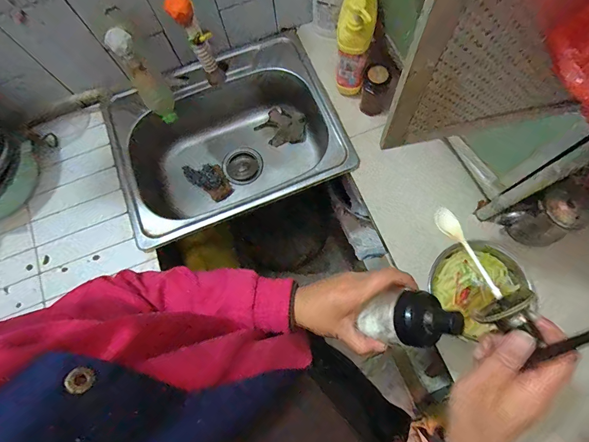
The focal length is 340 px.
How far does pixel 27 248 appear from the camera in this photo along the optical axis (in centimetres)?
73.4

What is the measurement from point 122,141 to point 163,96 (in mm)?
142

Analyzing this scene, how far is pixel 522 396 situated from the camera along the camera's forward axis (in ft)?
0.84

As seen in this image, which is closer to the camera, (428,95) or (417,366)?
(428,95)

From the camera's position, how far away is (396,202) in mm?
731

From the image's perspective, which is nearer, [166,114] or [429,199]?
[429,199]

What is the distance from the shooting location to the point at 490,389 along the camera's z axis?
0.27 metres

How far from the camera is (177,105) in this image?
2.764ft

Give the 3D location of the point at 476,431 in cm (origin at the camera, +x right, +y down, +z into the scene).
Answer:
(15.0, 17.3, 27.1)

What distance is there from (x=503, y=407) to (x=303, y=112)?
0.78 m

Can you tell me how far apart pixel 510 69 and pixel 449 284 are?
1.447ft

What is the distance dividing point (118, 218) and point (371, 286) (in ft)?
1.96

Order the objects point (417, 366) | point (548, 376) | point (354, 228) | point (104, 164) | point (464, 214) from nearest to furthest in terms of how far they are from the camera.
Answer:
point (548, 376), point (417, 366), point (464, 214), point (104, 164), point (354, 228)

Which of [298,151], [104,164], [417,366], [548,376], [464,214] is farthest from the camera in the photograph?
[298,151]

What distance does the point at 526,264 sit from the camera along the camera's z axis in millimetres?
666

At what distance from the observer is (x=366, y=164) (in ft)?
2.40

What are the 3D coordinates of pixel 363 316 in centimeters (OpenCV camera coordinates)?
(8.1, 11.0, 38.8)

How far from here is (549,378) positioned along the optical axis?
9.89 inches

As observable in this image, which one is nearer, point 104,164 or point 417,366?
point 417,366

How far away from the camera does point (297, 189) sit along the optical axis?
2.407 feet

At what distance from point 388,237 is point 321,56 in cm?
49.2

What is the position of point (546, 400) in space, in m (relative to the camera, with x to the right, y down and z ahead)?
(0.195, 0.138, 0.251)

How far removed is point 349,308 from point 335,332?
31mm
